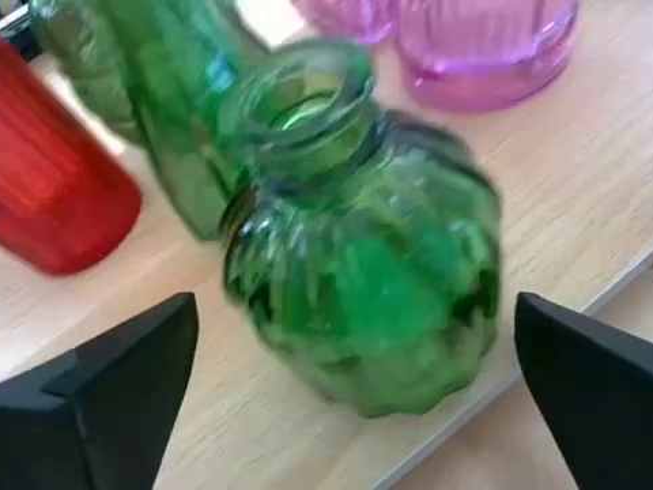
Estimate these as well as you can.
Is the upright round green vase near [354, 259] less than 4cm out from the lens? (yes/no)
no
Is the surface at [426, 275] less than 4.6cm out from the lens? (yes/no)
no
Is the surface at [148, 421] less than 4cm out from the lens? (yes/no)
no
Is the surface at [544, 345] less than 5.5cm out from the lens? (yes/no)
no
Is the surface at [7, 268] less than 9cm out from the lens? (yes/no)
no
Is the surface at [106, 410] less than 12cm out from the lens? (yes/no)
yes
